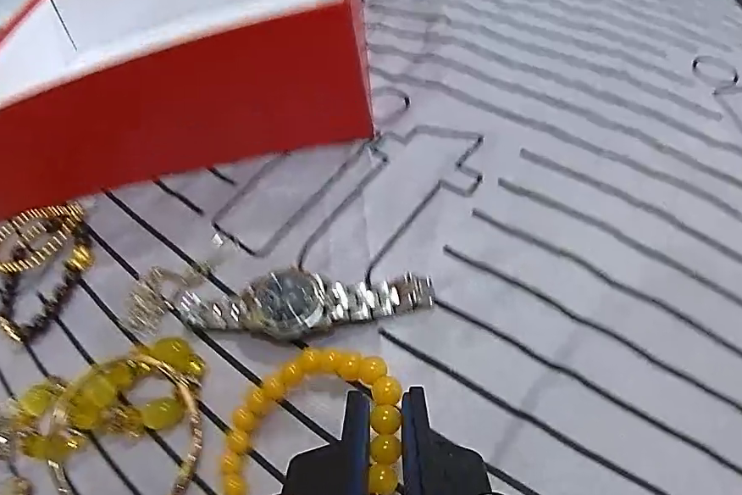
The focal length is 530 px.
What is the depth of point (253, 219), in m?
0.20
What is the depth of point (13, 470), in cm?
15.3
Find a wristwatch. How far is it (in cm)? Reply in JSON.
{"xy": [287, 303], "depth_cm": 16.9}
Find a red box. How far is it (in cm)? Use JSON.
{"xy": [216, 43], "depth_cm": 17.1}
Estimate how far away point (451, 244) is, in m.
0.18
